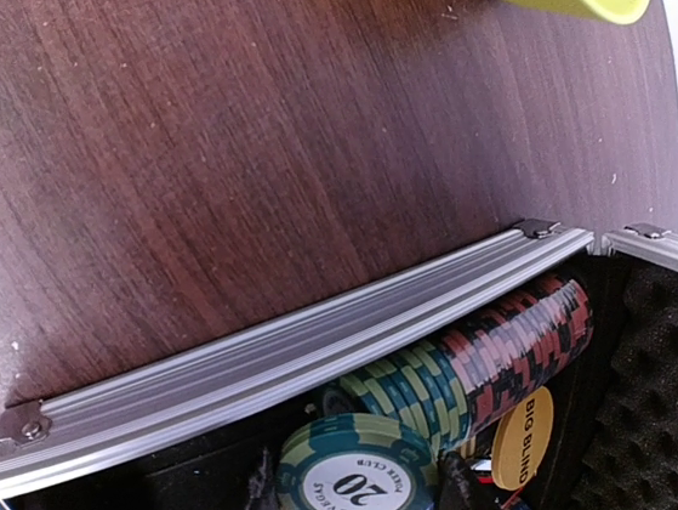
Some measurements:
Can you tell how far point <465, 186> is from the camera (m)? approx. 0.14 m
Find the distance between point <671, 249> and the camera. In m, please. approx. 0.11 m
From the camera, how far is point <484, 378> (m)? approx. 0.11 m
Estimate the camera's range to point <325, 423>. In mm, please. approx. 86 mm
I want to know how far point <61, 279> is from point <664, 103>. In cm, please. approx. 37 cm
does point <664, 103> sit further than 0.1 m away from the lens yes
